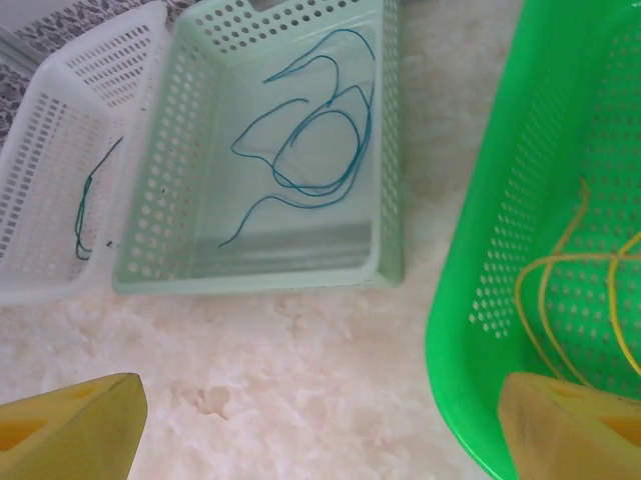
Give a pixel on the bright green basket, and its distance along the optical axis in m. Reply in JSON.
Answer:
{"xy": [481, 330], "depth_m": 0.216}

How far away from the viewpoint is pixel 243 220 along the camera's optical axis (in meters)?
0.411

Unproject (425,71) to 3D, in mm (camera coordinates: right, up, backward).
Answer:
(99, 164, -371)

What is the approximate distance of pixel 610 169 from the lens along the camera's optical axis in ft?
0.877

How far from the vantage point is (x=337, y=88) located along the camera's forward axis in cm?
41.1

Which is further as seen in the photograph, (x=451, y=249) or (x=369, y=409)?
(x=369, y=409)

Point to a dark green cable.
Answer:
(83, 204)

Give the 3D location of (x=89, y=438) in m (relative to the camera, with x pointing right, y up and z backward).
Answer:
(-0.043, -0.037, -0.073)

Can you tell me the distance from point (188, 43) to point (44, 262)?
1.111 ft

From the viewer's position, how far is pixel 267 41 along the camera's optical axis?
1.547ft

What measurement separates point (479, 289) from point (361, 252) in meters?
0.140

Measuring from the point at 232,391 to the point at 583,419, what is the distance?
32.9 cm

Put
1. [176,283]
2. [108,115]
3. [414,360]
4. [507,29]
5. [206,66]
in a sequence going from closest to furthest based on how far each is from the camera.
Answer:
[414,360] → [176,283] → [507,29] → [206,66] → [108,115]

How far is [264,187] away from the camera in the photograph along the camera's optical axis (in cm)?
41.4

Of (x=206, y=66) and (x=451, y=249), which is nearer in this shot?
(x=451, y=249)

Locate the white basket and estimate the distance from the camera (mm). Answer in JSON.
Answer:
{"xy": [59, 120], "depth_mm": 553}

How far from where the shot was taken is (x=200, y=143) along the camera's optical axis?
46.2cm

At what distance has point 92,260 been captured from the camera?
0.338 metres

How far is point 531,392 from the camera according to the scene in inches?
3.18

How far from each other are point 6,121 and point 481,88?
785mm
